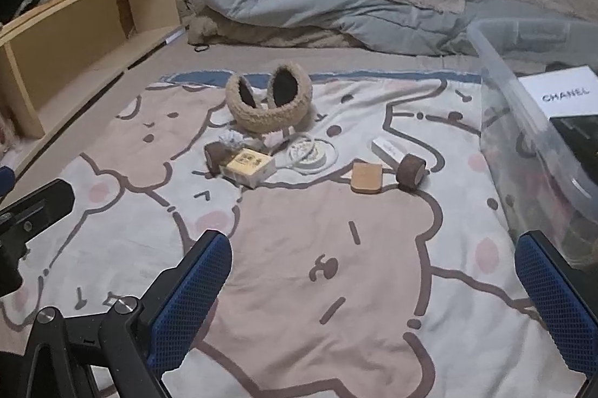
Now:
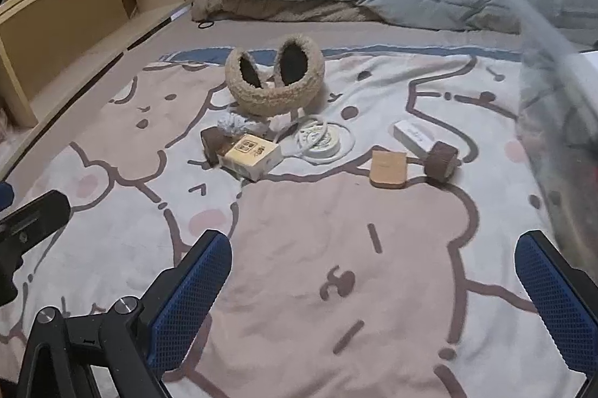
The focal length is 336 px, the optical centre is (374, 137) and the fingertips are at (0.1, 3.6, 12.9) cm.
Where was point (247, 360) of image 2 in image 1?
[249, 330]
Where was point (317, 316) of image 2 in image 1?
[307, 294]
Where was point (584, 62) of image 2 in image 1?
[520, 85]
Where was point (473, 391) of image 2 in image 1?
[437, 355]
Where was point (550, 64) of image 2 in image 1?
[498, 87]
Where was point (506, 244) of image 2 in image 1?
[465, 237]
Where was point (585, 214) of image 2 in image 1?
[528, 209]
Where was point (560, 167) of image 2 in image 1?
[513, 174]
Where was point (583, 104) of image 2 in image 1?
[523, 120]
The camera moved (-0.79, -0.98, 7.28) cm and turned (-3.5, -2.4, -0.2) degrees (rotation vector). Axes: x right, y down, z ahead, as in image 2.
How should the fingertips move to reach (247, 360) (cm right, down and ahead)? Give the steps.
In image 1: (249, 330)
Lens distortion: too large to triangulate
Depth ≈ 21.1 cm
Right of the camera ≈ -10.2 cm
Down from the camera ≈ 17.9 cm
From the fingertips = (right, down, depth) - fingertips = (-10.2, 17.9, 21.1) - (0.1, 3.6, 12.9) = (-10.3, 14.3, 8.2) cm
Between the fingers? no
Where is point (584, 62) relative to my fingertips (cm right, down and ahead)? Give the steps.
In image 1: (520, 85)
Lens distortion: too large to triangulate
Depth ≈ 21.3 cm
Right of the camera ≈ 15.8 cm
Down from the camera ≈ -5.7 cm
From the fingertips = (right, down, depth) - fingertips = (15.8, -5.7, 21.3) - (0.1, 3.6, 12.9) = (15.7, -9.3, 8.4) cm
Between the fingers? no
